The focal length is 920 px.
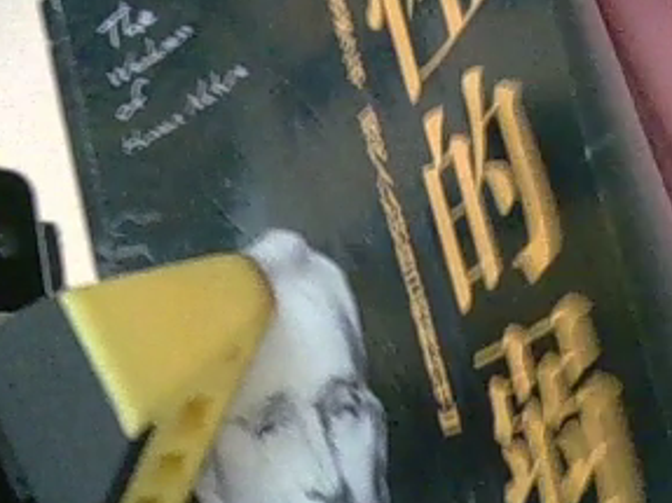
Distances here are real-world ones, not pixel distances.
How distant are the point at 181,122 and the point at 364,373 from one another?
7.4 cm

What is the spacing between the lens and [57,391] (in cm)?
18.3

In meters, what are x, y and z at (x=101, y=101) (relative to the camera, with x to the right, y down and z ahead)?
(-0.054, -0.034, 0.222)

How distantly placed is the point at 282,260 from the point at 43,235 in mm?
111

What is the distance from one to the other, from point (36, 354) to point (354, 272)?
70 millimetres

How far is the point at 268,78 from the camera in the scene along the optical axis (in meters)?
0.182

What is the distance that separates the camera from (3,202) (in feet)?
0.849

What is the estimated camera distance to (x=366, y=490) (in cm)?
16.4

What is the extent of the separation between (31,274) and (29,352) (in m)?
0.071

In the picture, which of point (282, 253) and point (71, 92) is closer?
point (282, 253)

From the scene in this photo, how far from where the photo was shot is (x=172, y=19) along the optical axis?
0.204m

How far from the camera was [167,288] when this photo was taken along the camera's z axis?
0.602 feet

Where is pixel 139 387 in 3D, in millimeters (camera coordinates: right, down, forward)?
(-36, 25, 173)

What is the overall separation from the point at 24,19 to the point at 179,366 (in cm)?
54.5

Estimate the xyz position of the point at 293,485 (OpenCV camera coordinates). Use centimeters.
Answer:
(-0.8, 4.5, 17.6)

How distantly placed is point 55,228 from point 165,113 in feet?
0.268

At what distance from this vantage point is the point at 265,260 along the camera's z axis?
0.185 meters

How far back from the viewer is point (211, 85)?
196 mm

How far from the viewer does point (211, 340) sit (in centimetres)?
17.8
